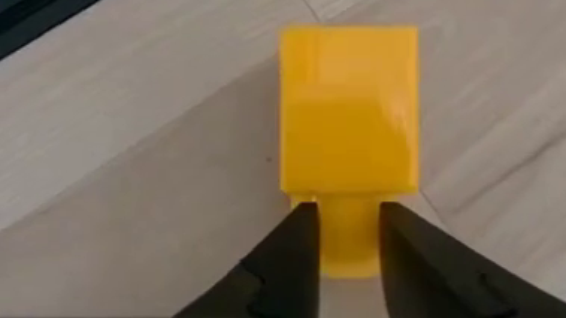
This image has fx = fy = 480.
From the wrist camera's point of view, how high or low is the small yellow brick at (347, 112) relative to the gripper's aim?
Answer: 2.6 cm up
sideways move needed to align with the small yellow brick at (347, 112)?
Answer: 0.1 cm to the left
